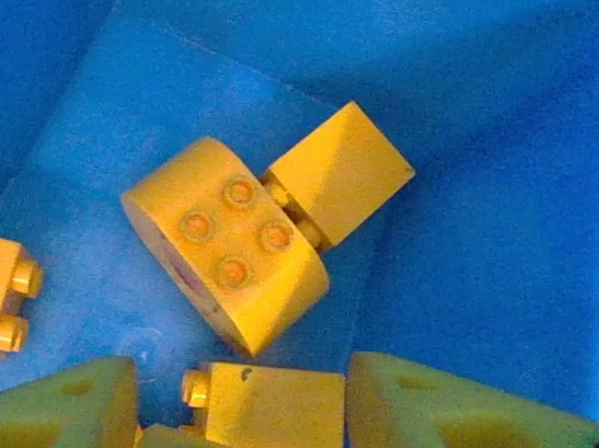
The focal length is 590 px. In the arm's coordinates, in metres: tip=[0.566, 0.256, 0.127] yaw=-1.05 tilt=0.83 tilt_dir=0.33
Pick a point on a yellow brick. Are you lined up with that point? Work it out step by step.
Yellow brick: pixel (275, 412)
Going straight down, the gripper lands at: (183, 383)
Error right in the picture ≈ 0.024 m
Error up in the picture ≈ -0.008 m
Picture right, in the arm's axes = (cos(yaw), sin(yaw)) = (cos(-1.05), sin(-1.05)) = (0.498, -0.867)
Picture up, in the arm's axes = (-sin(yaw), cos(yaw)) = (0.867, 0.498)
Move = error right × picture right + error up × picture up = 0.024 × (0.498, -0.867) + (-0.008) × (0.867, 0.498) = (0.005, -0.025) m
Goal = tip + move = (0.566, 0.256) + (0.005, -0.025) = (0.571, 0.231) m
Distance to move = √(0.005² + (-0.025)²) = 0.025 m
Lined up (within 0.02 m)? 0.025 ≥ 0.02, so no
